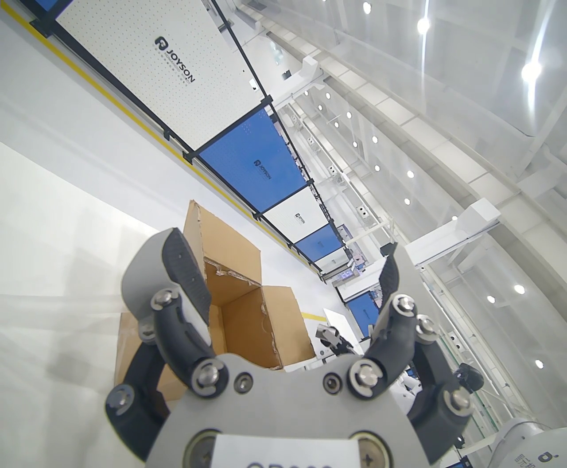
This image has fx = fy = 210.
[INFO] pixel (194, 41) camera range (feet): 5.5
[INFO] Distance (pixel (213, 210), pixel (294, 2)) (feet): 28.5
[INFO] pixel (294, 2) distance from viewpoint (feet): 21.6
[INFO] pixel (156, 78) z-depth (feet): 5.9
